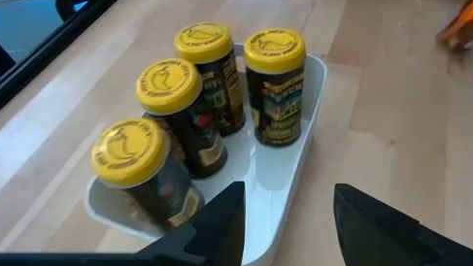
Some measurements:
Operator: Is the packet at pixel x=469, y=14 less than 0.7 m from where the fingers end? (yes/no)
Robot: yes
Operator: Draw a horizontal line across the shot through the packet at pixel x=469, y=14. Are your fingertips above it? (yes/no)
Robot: no
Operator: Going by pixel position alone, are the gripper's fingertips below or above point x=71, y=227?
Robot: above
